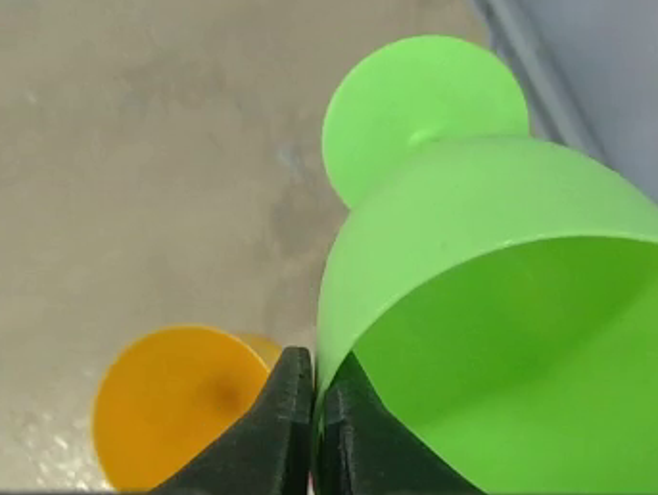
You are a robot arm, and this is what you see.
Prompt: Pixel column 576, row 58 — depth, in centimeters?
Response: 49.6 centimeters or so.

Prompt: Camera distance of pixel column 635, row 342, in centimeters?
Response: Its depth is about 16.6 centimeters.

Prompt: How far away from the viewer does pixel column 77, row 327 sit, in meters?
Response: Looks like 0.485 meters.

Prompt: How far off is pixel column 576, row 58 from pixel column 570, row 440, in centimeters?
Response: Around 38.1 centimeters, point to point.

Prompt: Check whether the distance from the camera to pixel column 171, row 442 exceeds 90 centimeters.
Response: Nope

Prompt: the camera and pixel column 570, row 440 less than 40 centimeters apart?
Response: Yep

